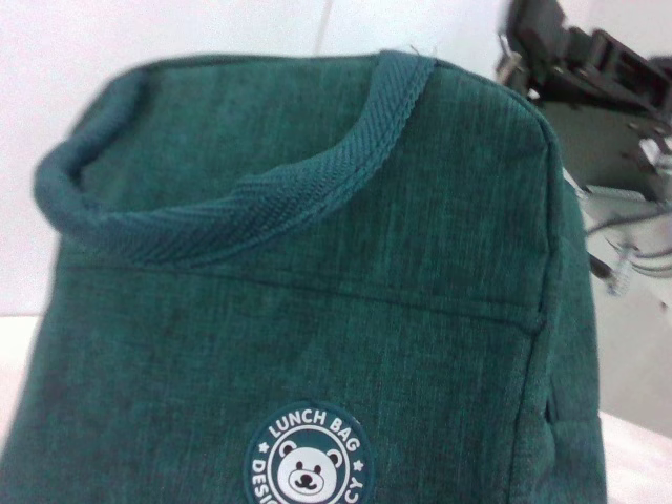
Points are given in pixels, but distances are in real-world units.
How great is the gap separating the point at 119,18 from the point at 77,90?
0.063 m

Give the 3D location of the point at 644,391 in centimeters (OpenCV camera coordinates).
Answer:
(63.7, 27.7, 131.0)

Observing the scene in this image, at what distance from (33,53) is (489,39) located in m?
0.734

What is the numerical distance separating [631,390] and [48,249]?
1.204 metres

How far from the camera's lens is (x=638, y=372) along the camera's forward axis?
131.6 cm

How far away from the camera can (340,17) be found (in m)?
0.685

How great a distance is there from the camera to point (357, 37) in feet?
2.366

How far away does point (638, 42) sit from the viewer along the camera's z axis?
1.331 metres

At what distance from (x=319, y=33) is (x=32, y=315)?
1.285 ft

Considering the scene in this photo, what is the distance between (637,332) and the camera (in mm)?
1320

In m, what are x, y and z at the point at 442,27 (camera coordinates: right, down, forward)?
(0.151, -0.306, 0.866)

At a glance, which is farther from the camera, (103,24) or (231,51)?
(231,51)

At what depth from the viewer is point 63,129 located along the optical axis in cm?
47.5

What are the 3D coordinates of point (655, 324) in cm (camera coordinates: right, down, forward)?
(65.8, 14.2, 130.5)

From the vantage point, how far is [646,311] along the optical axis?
131.4cm

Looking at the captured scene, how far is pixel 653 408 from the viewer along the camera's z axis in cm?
129.9

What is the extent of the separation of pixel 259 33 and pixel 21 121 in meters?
0.241

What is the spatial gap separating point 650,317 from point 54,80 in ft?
4.024

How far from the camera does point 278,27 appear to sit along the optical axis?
61.7cm
